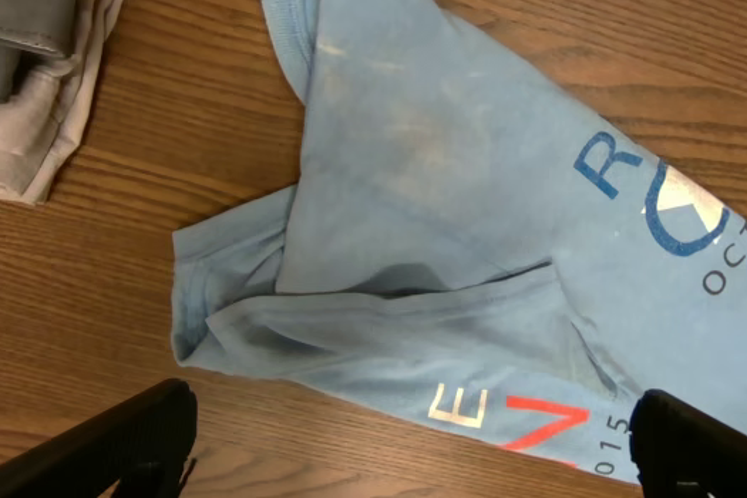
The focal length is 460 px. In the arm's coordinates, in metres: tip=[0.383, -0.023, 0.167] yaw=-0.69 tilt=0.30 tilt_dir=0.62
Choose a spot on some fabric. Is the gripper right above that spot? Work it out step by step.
Fabric: pixel (480, 198)
Where the gripper would land: (391, 252)
Offset right in the image ≈ 0.050 m
Offset up in the image ≈ 0.031 m
Image right, in the arm's axes = (cos(yaw), sin(yaw)) = (cos(-0.69), sin(-0.69)) = (0.771, -0.637)
Image up, in the arm's axes = (-sin(yaw), cos(yaw)) = (0.637, 0.771)
Move = offset right × image right + offset up × image up = 0.050 × (0.771, -0.637) + 0.031 × (0.637, 0.771) = (0.058, -0.008) m
Goal = tip + move = (0.383, -0.023) + (0.058, -0.008) = (0.441, -0.031) m
Distance to move = √(0.058² + (-0.008)²) = 0.059 m
Lined up (within 0.02 m)? 0.059 ≥ 0.02, so no
